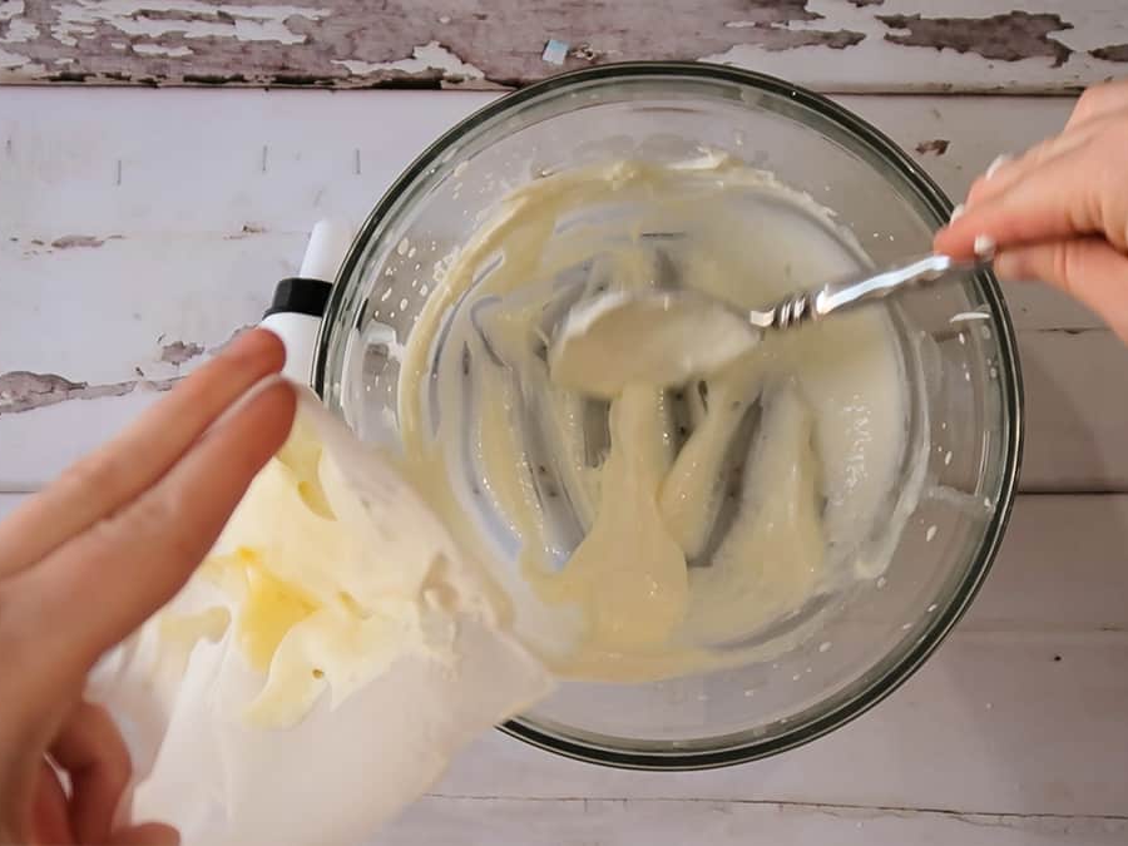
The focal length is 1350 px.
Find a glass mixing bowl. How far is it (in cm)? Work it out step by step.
Position in the image: (934, 371)
Endpoints: (525, 94), (916, 666)
Apparent span = √((916 − 525)² + (666 − 94)²) = 693 px
Actual span ≈ 24.5 cm
Depth = focal length × actual span ÷ apparent span = 1350 × 24.5 ÷ 693 = 47.7 cm
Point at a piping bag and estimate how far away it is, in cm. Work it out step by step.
Position in the image: (316, 652)
Endpoints: (212, 841), (334, 232)
Apparent span = √((334 − 212)² + (841 − 232)²) = 621 px
Actual span ≈ 18.4 cm
Depth = focal length × actual span ÷ apparent span = 1350 × 18.4 ÷ 621 = 40.0 cm
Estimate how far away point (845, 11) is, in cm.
54.7
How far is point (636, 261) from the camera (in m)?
0.534
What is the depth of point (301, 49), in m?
0.549
